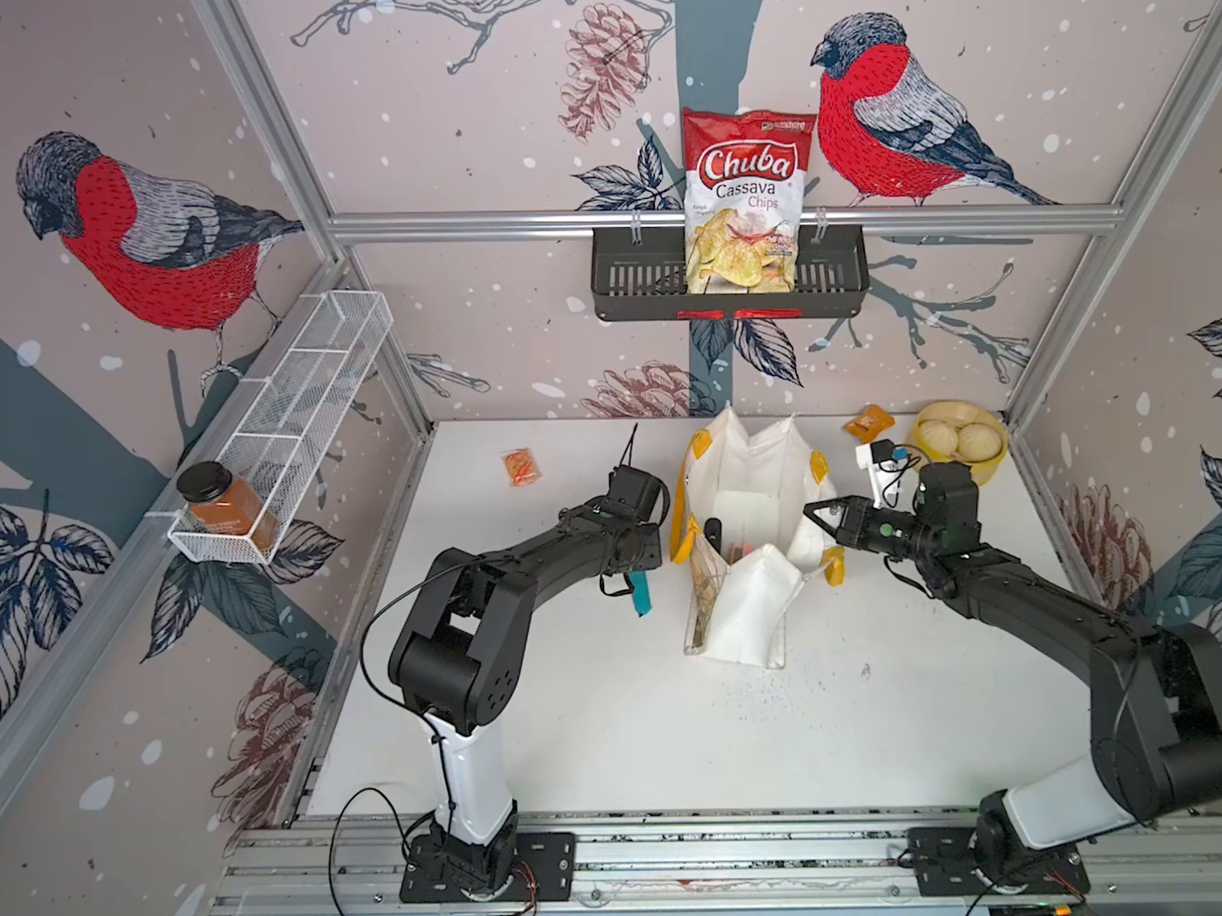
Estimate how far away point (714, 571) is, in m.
0.79
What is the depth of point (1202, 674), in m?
0.46
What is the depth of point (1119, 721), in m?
0.46
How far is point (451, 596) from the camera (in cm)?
52.4
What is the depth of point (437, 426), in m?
1.25
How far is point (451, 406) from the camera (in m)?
1.25
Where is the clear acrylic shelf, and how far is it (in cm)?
(326, 343), 91.0 cm
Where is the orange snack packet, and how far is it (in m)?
(521, 468), 1.137 m
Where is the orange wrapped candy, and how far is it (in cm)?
(872, 421), 121.4 cm
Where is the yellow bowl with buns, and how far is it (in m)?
(962, 434), 1.125 m
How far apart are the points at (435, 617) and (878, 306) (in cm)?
91.2
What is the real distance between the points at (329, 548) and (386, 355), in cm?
35.8
